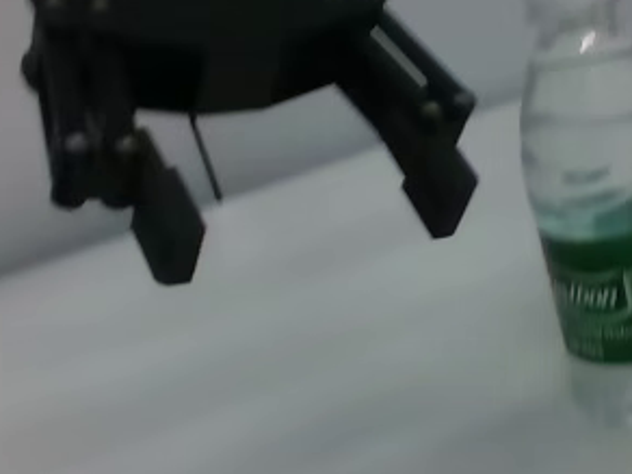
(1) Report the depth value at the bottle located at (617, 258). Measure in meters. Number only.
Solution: 0.451
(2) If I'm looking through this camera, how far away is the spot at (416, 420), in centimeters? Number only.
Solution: 53.2
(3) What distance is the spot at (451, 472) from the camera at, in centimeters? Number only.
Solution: 48.8
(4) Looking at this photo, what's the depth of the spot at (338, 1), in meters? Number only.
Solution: 0.338
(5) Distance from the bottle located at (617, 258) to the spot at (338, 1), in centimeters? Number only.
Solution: 16.5
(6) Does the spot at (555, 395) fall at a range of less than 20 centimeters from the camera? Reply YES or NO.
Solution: NO
